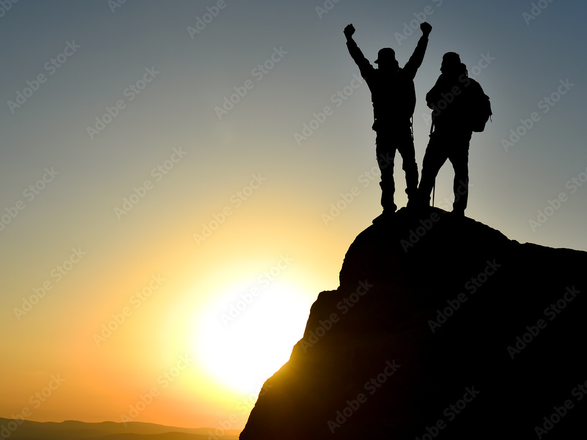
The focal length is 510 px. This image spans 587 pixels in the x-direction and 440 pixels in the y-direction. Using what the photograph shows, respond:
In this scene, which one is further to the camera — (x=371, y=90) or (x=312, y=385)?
(x=371, y=90)

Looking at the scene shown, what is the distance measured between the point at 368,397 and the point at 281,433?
182 cm

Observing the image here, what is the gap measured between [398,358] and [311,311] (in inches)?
106

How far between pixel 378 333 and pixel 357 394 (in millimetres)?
1211

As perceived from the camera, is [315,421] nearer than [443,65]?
Yes

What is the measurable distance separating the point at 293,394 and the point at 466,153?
6060mm

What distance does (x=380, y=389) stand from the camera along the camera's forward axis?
8.07m

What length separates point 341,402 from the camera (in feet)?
27.3

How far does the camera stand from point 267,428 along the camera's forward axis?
9174 mm

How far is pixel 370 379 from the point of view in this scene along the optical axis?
820 centimetres

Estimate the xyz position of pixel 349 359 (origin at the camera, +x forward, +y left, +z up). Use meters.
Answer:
(8.54, -0.94, -2.35)

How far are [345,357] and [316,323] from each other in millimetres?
1580

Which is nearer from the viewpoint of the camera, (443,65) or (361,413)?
(361,413)

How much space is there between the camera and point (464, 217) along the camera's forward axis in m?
10.5

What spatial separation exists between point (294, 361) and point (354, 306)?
5.20 ft

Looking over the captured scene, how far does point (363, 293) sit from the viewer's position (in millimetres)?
9557

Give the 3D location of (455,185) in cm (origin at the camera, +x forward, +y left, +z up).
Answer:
(1069, -341, 73)

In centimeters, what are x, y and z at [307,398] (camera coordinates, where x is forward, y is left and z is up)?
(870, -25, -308)

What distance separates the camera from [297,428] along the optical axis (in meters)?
8.61

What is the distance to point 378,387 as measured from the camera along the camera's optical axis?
808 centimetres

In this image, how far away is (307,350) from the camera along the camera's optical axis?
32.1 feet
